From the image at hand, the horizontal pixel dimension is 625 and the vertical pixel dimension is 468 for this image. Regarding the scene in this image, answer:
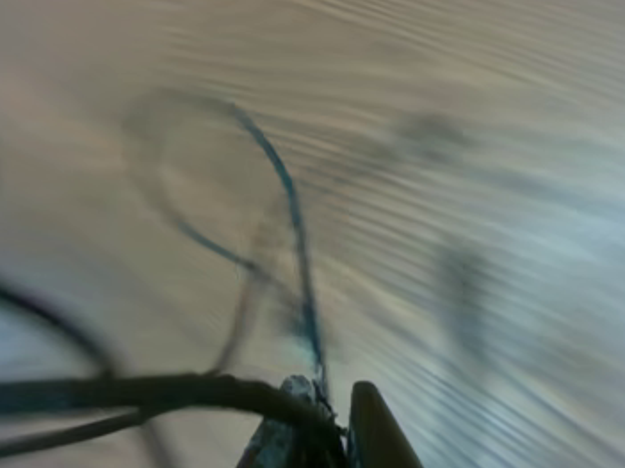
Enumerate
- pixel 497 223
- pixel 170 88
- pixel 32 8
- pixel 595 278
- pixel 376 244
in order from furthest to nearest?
pixel 32 8
pixel 170 88
pixel 376 244
pixel 497 223
pixel 595 278

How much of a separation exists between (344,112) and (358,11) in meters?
0.06

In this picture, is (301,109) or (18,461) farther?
(18,461)

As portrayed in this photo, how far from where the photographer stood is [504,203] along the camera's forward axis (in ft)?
0.88

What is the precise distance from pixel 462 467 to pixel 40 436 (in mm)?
267

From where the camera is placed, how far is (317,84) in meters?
0.33

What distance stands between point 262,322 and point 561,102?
0.624 feet

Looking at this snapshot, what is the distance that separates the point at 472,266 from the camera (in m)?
0.27

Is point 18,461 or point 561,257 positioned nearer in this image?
point 561,257

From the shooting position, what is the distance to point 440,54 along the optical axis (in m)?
0.29

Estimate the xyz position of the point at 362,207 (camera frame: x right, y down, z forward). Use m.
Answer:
(0.027, -0.014, 0.303)

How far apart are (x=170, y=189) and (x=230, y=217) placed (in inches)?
2.01

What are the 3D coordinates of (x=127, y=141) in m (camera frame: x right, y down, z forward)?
(-0.122, -0.062, 0.387)

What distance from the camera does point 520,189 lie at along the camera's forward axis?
0.27 meters

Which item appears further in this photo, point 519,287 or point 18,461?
point 18,461

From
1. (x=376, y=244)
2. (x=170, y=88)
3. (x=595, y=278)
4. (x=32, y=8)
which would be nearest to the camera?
(x=595, y=278)

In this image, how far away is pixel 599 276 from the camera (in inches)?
9.71

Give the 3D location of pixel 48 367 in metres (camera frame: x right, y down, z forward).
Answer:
(-0.169, 0.085, 0.386)

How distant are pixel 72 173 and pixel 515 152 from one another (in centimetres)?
29.5

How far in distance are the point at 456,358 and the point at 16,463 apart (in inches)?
11.54

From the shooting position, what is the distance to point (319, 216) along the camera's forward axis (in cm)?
31.3

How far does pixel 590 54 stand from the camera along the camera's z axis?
0.26 m

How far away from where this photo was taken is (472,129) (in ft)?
0.92
